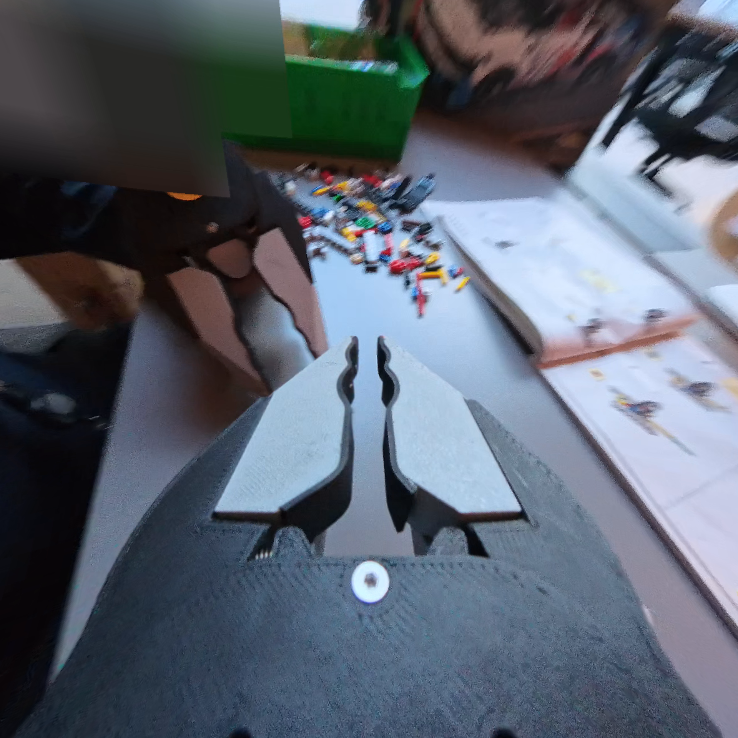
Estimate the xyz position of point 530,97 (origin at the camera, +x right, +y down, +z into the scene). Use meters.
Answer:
(0.279, -0.470, 0.535)

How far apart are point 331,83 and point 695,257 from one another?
0.53 meters

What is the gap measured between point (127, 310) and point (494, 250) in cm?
110.2

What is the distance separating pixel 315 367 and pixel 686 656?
0.26 meters

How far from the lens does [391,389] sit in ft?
0.34

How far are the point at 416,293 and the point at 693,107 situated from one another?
276.6 centimetres

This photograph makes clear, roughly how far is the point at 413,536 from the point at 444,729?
0.16m

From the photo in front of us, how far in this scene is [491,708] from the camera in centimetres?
3.8

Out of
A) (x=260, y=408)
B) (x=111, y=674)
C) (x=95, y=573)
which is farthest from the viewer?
(x=95, y=573)

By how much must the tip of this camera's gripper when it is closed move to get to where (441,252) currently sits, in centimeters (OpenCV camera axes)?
(8.4, -12.2, 20.8)

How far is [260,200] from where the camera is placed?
0.19m

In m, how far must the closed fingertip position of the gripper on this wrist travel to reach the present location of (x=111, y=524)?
0.18

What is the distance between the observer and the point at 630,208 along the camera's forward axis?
1.602 feet

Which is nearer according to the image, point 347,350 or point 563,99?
point 347,350

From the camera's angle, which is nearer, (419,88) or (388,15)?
(419,88)

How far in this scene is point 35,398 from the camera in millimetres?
230

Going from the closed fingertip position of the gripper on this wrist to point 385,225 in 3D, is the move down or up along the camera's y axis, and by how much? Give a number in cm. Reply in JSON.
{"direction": "up", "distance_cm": 15.4}

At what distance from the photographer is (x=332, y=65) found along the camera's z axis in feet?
1.20

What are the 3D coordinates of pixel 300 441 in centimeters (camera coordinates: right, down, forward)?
(-1.8, 1.9, 8.0)

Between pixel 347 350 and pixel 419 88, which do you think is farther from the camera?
pixel 419 88

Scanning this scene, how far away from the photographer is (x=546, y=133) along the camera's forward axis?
56.2 centimetres

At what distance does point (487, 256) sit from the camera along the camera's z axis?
1.131ft

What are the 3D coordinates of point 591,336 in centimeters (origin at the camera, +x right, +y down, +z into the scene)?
(20.1, -2.9, 27.9)

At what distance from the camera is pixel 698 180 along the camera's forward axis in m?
2.37

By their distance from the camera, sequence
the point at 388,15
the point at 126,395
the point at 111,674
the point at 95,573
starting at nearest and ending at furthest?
the point at 111,674, the point at 95,573, the point at 126,395, the point at 388,15

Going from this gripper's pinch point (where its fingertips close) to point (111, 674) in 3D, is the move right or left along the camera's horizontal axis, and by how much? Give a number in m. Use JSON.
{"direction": "left", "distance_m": 0.033}

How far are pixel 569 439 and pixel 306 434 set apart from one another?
23.8 cm
